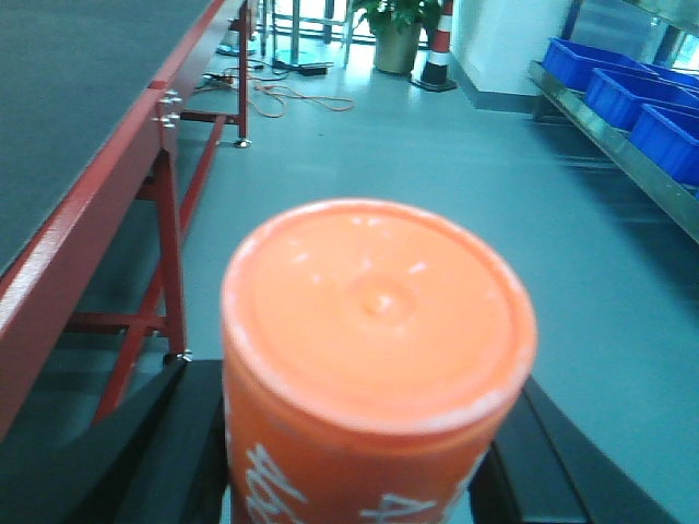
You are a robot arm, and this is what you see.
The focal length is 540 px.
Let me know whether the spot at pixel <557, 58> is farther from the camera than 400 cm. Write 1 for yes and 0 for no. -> 0
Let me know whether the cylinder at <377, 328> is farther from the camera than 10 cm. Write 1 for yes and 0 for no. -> 0
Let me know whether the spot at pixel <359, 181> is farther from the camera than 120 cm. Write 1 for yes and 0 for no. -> 1
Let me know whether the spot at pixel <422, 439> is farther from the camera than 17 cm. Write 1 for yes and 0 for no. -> 0
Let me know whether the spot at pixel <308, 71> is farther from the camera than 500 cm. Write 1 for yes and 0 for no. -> 0
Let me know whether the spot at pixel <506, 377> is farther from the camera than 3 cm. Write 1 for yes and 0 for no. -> 1
